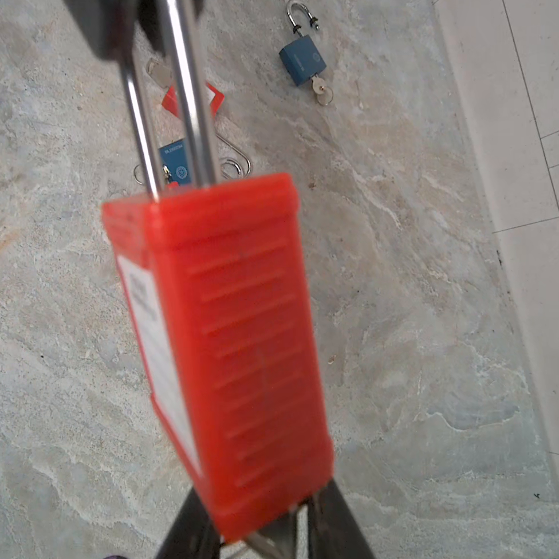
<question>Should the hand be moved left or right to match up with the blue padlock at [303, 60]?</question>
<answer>right</answer>
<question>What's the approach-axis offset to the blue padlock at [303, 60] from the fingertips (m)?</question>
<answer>0.413 metres</answer>
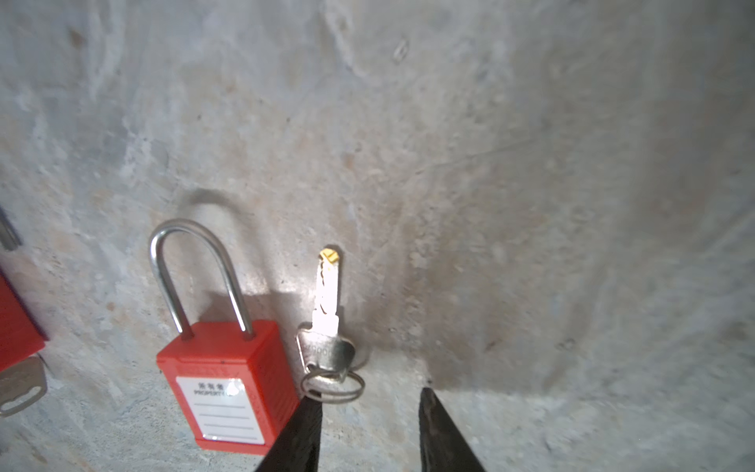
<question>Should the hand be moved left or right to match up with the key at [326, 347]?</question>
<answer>left</answer>
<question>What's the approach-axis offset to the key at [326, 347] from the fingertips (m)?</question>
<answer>0.014 metres</answer>
